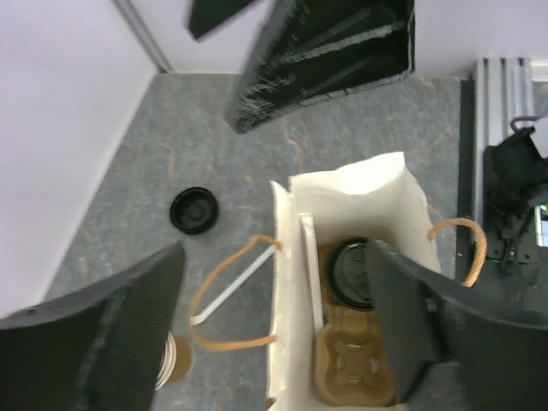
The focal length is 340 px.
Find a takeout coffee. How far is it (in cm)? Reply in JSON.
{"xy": [351, 272], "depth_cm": 39.2}
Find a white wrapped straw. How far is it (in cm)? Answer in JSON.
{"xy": [310, 261], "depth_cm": 41.3}
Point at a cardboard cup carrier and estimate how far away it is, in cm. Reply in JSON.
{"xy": [356, 371], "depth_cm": 46.2}
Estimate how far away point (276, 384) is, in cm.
26.1
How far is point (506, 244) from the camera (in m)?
0.492
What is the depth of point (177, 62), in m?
0.848
